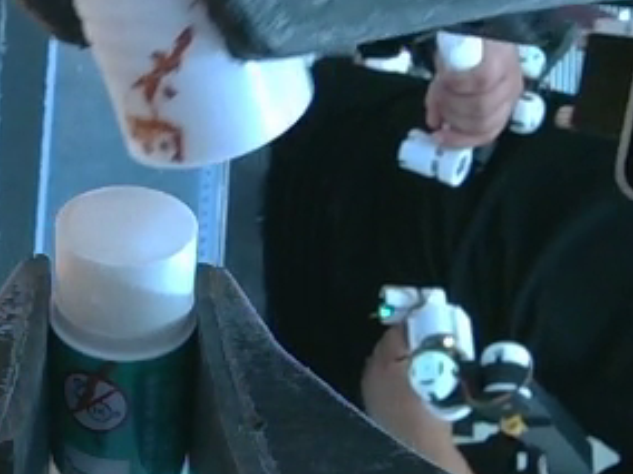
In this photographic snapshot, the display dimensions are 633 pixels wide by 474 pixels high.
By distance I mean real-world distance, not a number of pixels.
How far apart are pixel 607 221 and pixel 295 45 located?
820mm

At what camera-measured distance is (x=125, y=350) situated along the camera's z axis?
11.6cm

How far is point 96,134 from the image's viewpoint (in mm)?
506

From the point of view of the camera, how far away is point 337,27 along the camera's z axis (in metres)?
0.09

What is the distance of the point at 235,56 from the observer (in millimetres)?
85

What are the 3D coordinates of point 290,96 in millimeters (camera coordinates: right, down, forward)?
(-3, -14, 94)

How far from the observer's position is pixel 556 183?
2.880ft

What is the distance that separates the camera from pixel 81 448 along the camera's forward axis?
0.12 m

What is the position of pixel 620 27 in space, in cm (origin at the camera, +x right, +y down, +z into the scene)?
(6.3, -4.5, 21.5)

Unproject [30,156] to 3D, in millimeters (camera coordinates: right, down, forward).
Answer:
(-130, -36, 421)

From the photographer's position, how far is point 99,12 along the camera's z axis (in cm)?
8.4

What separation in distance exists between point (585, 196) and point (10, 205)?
0.59 meters

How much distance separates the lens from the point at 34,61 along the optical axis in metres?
0.42

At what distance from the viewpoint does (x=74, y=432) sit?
4.85 inches
